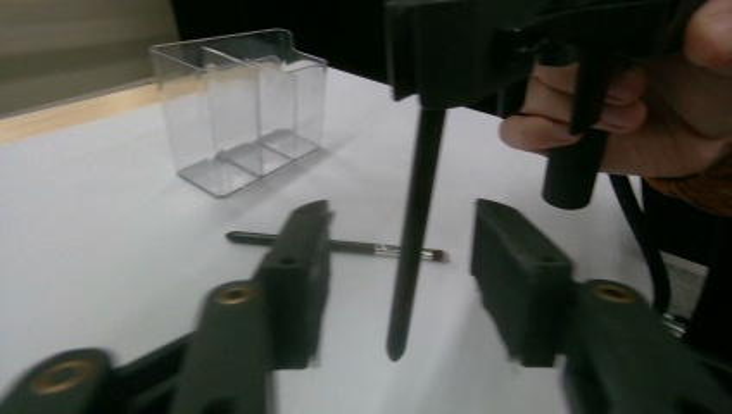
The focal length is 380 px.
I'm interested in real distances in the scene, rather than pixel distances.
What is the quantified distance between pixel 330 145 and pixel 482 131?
19.3 centimetres

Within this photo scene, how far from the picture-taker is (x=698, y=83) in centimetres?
15.5

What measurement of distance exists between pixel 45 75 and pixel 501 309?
1.58 meters

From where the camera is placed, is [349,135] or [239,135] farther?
[349,135]

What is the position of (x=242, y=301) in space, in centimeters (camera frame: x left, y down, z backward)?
(2.2, 1.7, -6.8)

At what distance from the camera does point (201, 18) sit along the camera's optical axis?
115.6 cm

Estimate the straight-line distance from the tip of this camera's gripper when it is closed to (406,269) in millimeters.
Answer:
12

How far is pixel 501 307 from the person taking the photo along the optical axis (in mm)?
83

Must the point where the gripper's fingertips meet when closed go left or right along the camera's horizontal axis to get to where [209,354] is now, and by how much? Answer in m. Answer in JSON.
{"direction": "left", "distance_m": 0.033}

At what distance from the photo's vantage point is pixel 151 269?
0.23 metres

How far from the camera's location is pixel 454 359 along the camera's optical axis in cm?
20.2

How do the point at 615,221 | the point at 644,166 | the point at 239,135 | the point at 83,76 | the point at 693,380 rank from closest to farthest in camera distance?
1. the point at 693,380
2. the point at 644,166
3. the point at 239,135
4. the point at 615,221
5. the point at 83,76

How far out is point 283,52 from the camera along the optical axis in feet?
1.10

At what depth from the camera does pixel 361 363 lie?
0.19 m

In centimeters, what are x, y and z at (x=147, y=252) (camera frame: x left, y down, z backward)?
(13.8, 2.8, -23.5)

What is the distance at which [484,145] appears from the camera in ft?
1.39

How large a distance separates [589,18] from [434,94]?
5.0 cm

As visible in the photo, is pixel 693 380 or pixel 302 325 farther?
pixel 302 325

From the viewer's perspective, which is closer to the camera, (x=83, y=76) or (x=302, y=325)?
(x=302, y=325)

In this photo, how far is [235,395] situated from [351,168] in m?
0.31

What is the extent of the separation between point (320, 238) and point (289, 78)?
23.6cm

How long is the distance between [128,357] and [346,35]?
95.2 cm

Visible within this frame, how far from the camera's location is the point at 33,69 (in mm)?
1150

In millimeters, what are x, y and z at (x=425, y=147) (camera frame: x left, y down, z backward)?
(-15, -15, -94)

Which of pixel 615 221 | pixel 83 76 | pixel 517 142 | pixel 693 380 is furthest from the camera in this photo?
pixel 83 76

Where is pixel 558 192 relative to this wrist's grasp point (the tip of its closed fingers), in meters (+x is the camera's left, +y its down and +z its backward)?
(-0.085, -0.015, -0.071)

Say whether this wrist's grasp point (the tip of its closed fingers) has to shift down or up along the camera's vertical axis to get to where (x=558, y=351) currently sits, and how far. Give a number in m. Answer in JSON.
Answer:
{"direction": "down", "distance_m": 0.021}
